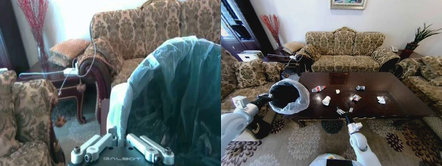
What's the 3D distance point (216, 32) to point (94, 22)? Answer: That's roughly 1.67 metres.
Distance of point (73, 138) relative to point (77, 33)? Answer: I get 1.27 metres.
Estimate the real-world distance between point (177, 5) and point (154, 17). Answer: Roughly 0.33 metres in a straight line.
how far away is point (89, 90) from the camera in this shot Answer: Roughly 1.52 metres from the viewpoint.
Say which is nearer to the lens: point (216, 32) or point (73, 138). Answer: Point (73, 138), it seems.
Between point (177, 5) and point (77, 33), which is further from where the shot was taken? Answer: Point (77, 33) is further.
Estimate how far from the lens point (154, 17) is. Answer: Estimated at 1.87 metres.
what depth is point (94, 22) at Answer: Close to 1.87 metres.
